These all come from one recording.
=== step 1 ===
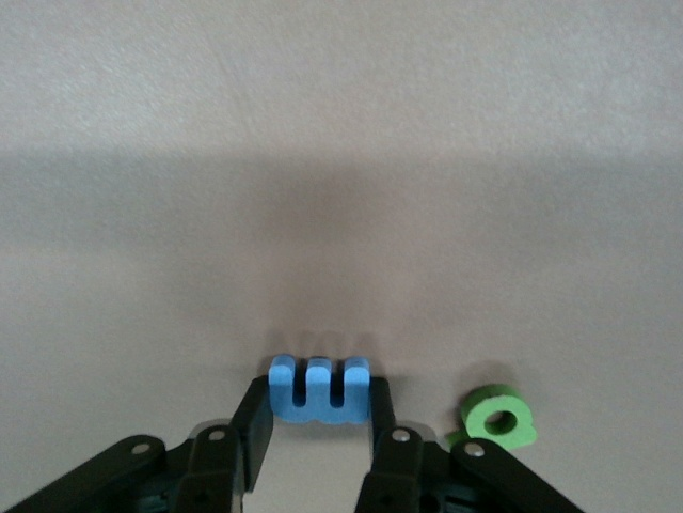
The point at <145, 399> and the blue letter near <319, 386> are 72 mm apart.
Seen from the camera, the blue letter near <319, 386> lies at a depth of 145 mm.
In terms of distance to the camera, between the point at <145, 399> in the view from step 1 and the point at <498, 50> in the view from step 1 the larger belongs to the point at <145, 399> in the view from step 1.
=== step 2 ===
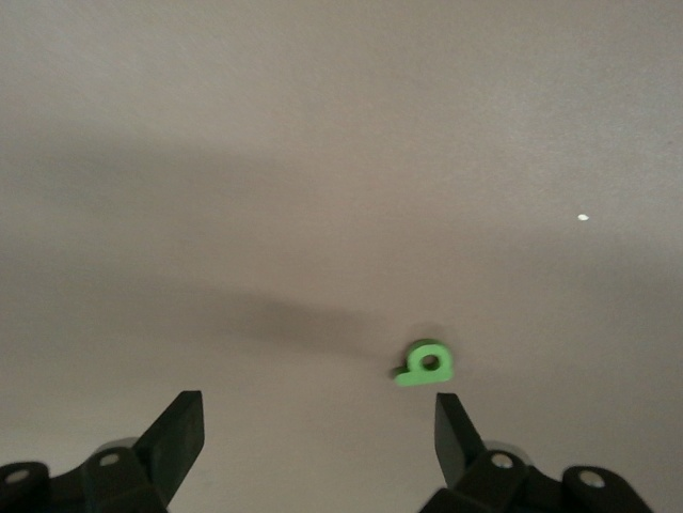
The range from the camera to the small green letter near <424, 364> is 241 mm.
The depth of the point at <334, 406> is 253 mm.
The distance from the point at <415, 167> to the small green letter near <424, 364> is 113 mm.
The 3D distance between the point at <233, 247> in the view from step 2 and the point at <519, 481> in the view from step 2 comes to 180 mm.
